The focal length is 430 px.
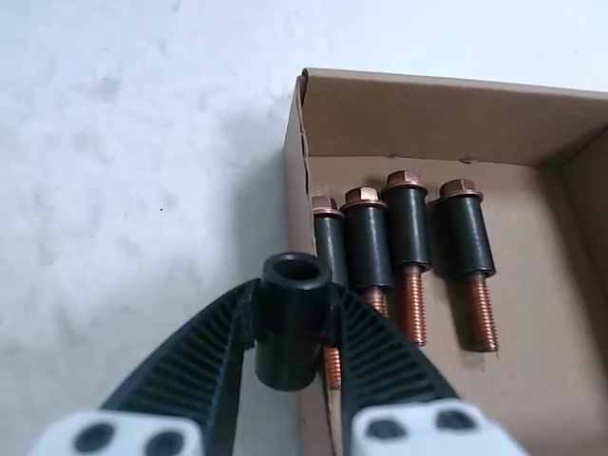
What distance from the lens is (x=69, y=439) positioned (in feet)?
0.221

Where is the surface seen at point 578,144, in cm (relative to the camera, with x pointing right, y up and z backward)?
(13.3, 4.2, -21.5)

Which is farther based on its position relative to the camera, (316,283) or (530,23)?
(530,23)

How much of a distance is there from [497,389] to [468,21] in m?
0.225

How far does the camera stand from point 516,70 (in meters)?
0.266

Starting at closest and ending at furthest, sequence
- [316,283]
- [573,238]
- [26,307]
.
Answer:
[316,283]
[26,307]
[573,238]

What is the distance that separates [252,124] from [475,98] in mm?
103

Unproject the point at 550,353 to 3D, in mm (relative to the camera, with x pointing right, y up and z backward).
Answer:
(106, -56, -192)

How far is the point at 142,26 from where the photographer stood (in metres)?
0.224

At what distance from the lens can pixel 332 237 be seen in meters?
0.176

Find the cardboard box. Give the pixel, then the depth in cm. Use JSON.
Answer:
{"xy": [418, 104], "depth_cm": 18.3}

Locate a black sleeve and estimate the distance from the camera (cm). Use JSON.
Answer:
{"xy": [288, 318], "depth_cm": 11.8}

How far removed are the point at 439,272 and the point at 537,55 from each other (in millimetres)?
175

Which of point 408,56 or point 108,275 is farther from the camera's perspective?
point 408,56

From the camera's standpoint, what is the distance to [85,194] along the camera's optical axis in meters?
0.181

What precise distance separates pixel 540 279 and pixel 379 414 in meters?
0.165

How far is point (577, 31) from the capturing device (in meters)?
0.296

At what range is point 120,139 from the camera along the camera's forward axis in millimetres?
195

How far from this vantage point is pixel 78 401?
15.0cm
